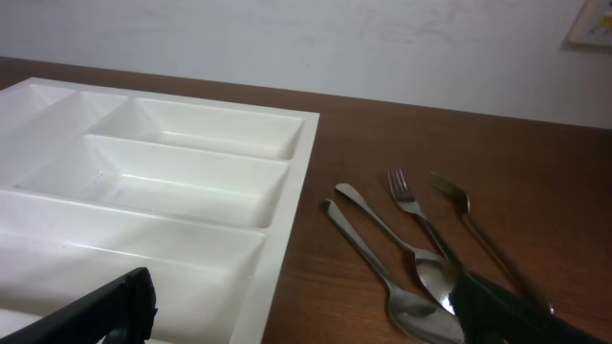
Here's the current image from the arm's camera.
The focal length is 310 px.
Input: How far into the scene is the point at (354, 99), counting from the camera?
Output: Looks like 60.1 centimetres.
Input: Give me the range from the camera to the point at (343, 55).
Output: The point at (343, 55) sits about 56.1 centimetres away.
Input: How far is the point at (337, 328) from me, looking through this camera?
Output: Roughly 24.6 centimetres from the viewpoint.
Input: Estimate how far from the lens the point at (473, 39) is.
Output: About 51.6 centimetres from the camera.
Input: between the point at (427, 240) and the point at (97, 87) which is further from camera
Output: The point at (97, 87) is further.
